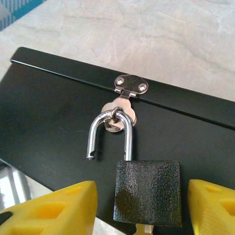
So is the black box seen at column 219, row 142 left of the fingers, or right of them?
right
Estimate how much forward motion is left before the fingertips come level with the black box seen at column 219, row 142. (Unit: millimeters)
20 millimeters or so.
